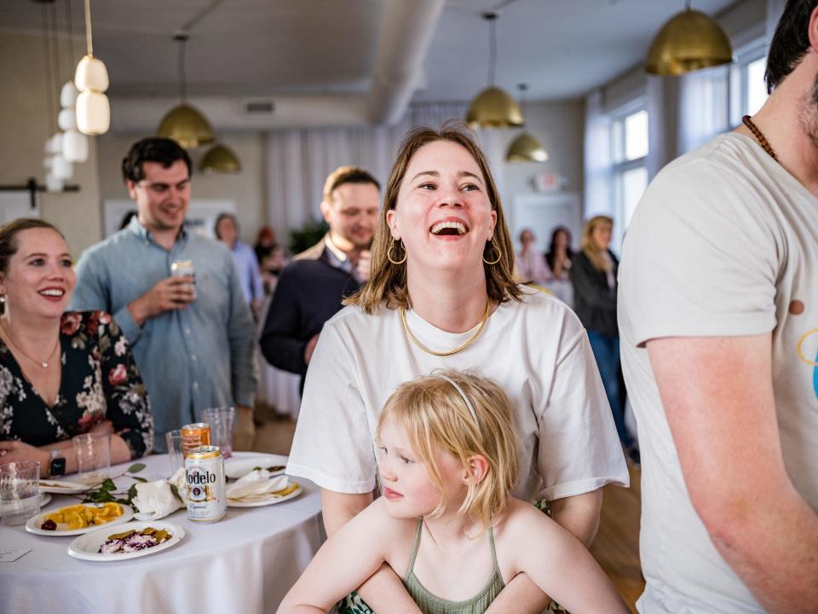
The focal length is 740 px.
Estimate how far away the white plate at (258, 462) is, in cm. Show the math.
Edge pixels: (224, 468), (287, 459)
True span ≈ 19.0 cm
Span in the image = sqrt((287 - 224)^2 + (468 - 459)^2) = 64 px
Depth = focal length * true span / span in the image = 740 * 19.0 / 64 = 219.7 cm
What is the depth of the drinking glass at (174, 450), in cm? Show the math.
Edge pixels: (172, 430), (177, 470)
True span ≈ 11.1 cm
Span in the image = sqrt((177 - 172)^2 + (470 - 430)^2) = 40 px
Depth = focal length * true span / span in the image = 740 * 11.1 / 40 = 205.3 cm
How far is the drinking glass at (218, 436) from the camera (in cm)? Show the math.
Edge pixels: (225, 407), (225, 458)
True span ≈ 15.2 cm
Span in the image = 458 - 407 = 51 px
Depth = focal length * true span / span in the image = 740 * 15.2 / 51 = 220.5 cm
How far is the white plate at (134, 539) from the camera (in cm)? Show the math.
Edge pixels: (67, 551), (185, 532)
True span ≈ 26.1 cm
Span in the image = sqrt((185 - 67)^2 + (551 - 532)^2) = 120 px
Depth = focal length * true span / span in the image = 740 * 26.1 / 120 = 160.9 cm
